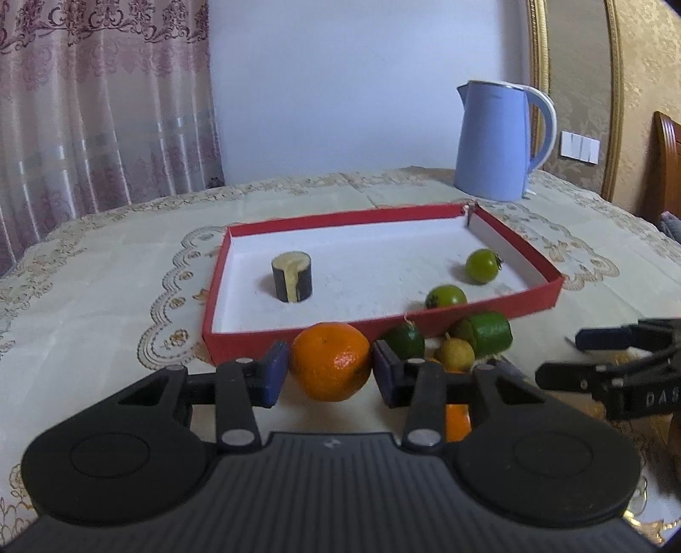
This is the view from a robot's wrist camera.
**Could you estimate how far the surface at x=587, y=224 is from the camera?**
17.5 inches

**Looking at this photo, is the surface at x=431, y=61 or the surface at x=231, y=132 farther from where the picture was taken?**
The surface at x=231, y=132

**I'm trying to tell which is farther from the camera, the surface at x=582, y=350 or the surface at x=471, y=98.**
The surface at x=471, y=98

